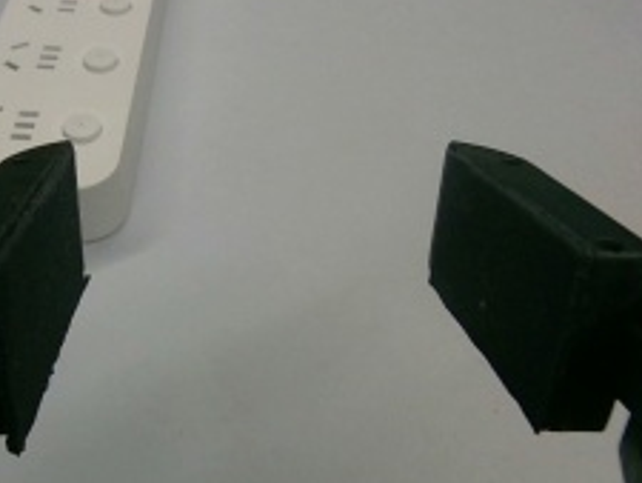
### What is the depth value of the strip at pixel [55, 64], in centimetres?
24.3 centimetres

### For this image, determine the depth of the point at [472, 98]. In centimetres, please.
32.3 centimetres

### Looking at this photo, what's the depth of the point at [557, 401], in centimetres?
8.9 centimetres

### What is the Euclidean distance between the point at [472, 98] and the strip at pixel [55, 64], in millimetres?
202 millimetres

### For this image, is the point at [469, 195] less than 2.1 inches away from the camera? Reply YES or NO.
NO

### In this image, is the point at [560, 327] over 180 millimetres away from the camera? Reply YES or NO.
NO

